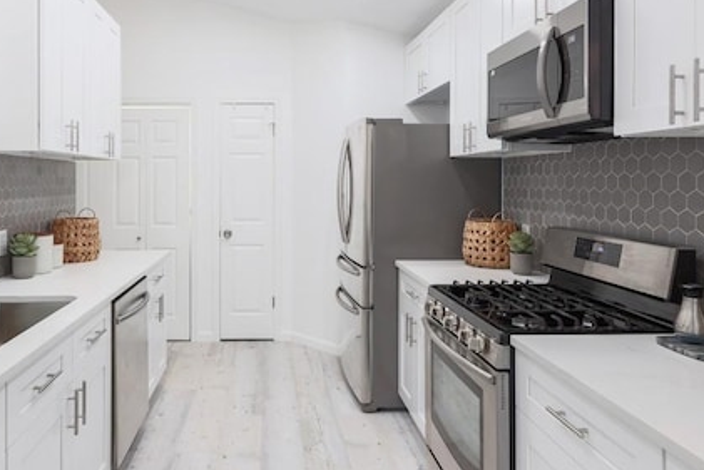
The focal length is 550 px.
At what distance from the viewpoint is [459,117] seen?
3179 mm

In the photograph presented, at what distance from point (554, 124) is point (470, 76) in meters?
1.11

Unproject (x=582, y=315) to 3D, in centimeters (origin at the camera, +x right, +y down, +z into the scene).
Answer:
(79, 27, 202)

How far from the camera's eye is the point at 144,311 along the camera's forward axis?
2.88 metres

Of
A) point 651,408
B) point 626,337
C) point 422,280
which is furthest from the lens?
point 422,280

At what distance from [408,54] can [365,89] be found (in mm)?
437

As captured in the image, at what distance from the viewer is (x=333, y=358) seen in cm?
450

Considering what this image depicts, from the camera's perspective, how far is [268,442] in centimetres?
297

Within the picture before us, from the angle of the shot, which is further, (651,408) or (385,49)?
(385,49)

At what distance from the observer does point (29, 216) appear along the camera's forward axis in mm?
2926

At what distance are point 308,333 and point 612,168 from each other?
119 inches

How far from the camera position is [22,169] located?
284 centimetres

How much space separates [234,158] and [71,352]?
10.3 feet

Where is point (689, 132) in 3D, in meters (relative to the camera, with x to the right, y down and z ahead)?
(0.96, -0.29, 1.68)

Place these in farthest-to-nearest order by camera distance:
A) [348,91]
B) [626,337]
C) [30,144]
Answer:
1. [348,91]
2. [30,144]
3. [626,337]

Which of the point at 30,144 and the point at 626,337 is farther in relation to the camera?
the point at 30,144

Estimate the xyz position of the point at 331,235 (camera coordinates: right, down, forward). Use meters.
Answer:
(-0.18, 0.00, 4.60)

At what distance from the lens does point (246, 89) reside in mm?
4746

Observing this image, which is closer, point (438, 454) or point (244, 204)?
point (438, 454)

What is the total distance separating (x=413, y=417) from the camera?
121 inches

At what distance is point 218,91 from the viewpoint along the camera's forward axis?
15.5ft

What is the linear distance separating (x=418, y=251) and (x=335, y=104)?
1.69 metres

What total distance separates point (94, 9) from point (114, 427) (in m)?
2.26
